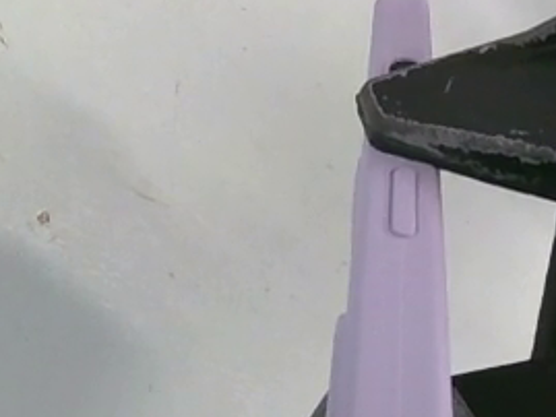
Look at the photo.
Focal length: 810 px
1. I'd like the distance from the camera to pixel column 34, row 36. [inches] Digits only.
11.2
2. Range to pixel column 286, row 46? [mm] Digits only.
351
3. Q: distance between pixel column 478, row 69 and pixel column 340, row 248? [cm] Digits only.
21.8
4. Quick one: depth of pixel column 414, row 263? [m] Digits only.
0.103
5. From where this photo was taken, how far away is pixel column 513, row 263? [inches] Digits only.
16.3
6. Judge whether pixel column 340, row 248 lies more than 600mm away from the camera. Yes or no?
no
